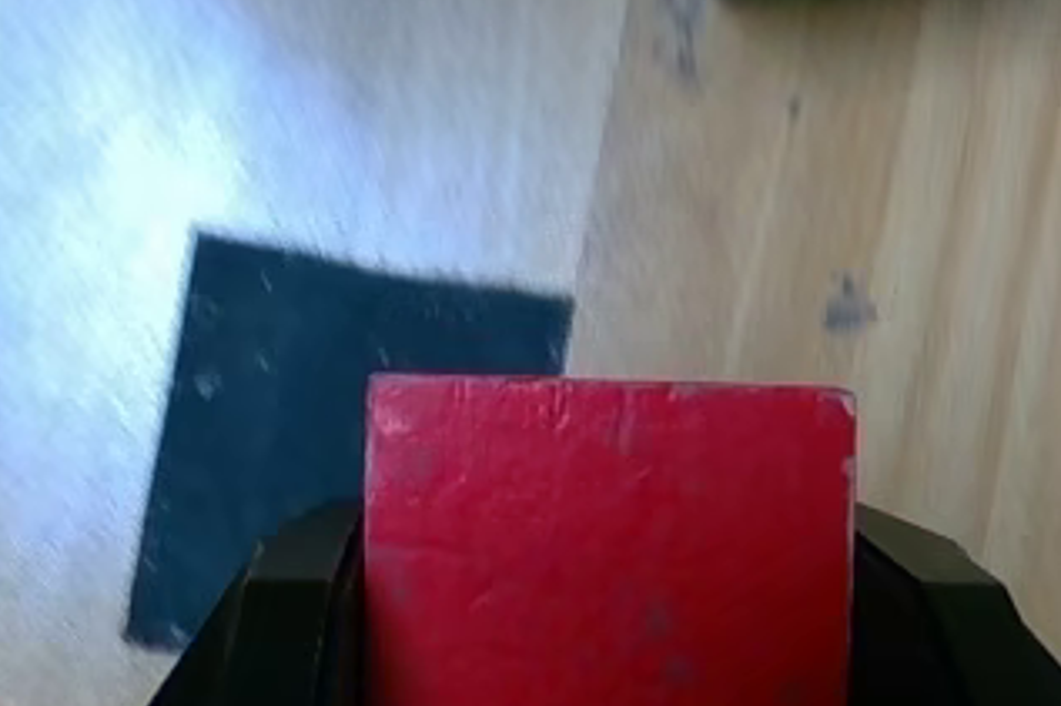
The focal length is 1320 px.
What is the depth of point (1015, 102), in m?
0.17
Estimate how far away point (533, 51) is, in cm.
17.0
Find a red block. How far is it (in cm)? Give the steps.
Pixel: (607, 563)
Edges: (365, 620), (847, 625)
Apparent size = sqrt((847 - 365)^2 + (625 - 620)^2) = 482 px
Real size ≈ 4.2 cm
Depth = focal length * real size / apparent size = 1320 * 4.2 / 482 = 11.5 cm
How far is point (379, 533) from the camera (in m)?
0.11
